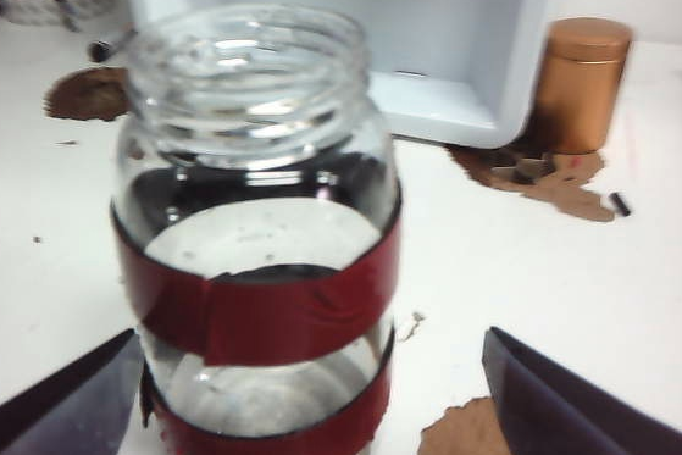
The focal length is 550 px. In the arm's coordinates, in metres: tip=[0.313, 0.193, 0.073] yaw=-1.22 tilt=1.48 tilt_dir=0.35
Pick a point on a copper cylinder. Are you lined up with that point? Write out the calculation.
Copper cylinder: pixel (580, 83)
Going straight down, the gripper lands: below the picture
Offset right in the picture ≈ 0.157 m
Offset up in the picture ≈ 0.230 m
Picture right, in the arm's axes = (cos(yaw), sin(yaw)) = (cos(-1.22), sin(-1.22)) = (0.344, -0.939)
Picture up, in the arm's axes = (-sin(yaw), cos(yaw)) = (0.939, 0.344)
Move = offset right · picture right + offset up · picture up = 0.157 · (0.344, -0.939) + 0.230 · (0.939, 0.344) = (0.270, -0.068) m
New position = tip + move = (0.313, 0.193) + (0.270, -0.068) = (0.583, 0.125) m
Distance to move = √(0.270² + (-0.068)²) = 0.278 m
Lined up (within 0.02 m)? 0.278 ≥ 0.02, so no
